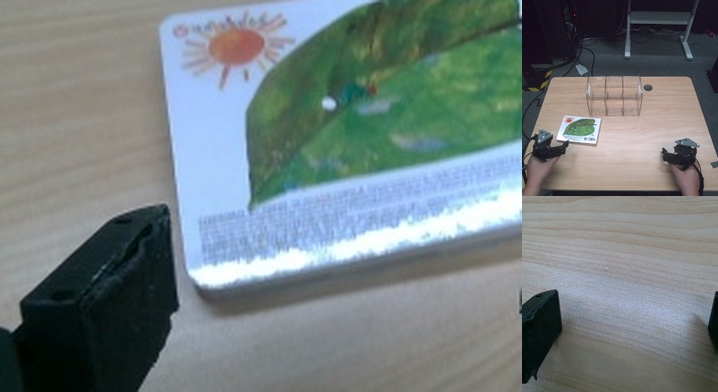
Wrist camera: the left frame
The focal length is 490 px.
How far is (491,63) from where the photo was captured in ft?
0.609

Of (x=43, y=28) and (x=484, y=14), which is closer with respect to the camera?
(x=484, y=14)

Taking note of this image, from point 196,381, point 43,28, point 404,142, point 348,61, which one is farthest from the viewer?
point 43,28

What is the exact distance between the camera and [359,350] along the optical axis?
0.142 m

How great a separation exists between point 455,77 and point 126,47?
5.54 inches

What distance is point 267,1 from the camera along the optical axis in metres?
0.234

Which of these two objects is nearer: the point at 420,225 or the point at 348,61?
the point at 420,225

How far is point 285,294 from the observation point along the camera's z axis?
6.03 inches

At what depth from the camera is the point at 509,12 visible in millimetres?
202

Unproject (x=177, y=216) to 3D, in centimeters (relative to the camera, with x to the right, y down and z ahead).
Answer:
(-2.8, 0.7, 17.1)

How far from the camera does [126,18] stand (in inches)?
9.11

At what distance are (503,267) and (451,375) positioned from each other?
4.2 centimetres

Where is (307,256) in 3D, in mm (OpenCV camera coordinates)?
(15, 19, 150)

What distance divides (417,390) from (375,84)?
0.110 meters

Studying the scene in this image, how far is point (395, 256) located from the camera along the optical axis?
6.00 inches

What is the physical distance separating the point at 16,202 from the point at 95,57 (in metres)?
0.076

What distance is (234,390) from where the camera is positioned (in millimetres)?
138

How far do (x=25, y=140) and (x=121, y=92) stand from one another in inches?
1.60

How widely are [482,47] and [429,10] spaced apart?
0.030 meters

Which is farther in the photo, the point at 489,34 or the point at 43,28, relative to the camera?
the point at 43,28

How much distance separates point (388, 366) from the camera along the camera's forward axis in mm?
139

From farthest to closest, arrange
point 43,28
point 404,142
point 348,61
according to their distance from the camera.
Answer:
point 43,28 > point 348,61 > point 404,142

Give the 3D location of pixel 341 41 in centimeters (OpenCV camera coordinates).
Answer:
(3.3, -6.3, 19.7)
